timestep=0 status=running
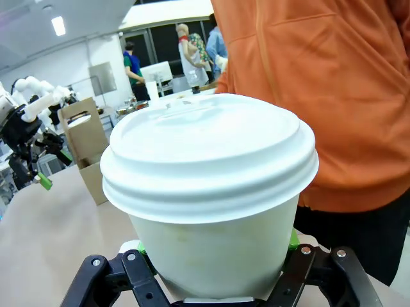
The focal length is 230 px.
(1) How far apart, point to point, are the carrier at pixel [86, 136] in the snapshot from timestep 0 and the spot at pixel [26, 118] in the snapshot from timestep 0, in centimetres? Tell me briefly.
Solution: The distance is about 17 cm.
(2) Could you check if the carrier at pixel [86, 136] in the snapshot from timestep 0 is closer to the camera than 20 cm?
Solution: Nope.
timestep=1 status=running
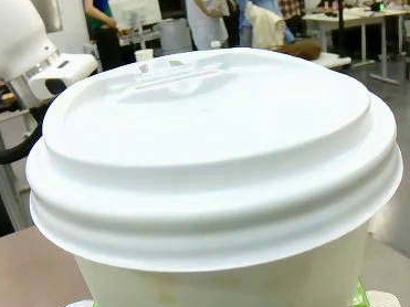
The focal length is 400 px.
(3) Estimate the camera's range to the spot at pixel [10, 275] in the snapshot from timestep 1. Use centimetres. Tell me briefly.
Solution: 73 cm from the camera.
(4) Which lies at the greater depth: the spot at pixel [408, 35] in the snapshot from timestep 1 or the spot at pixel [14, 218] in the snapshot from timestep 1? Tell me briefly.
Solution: The spot at pixel [408, 35] in the snapshot from timestep 1 is further.
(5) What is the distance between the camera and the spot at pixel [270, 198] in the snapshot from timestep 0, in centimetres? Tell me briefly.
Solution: It's 7 cm away.
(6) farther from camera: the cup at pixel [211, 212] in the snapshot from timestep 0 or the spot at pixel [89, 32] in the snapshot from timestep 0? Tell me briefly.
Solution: The spot at pixel [89, 32] in the snapshot from timestep 0.
